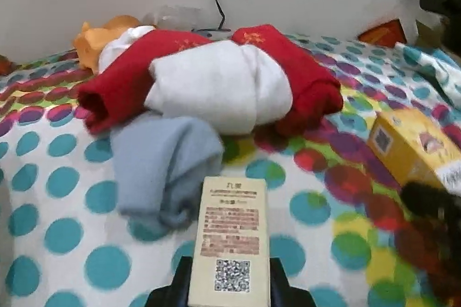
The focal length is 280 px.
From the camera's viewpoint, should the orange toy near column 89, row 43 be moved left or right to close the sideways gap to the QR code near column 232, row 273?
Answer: right
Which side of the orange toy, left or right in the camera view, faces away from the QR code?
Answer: left
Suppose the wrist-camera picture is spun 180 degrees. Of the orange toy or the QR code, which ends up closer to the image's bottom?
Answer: the orange toy
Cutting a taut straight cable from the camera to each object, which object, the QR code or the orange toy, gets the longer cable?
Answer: the orange toy
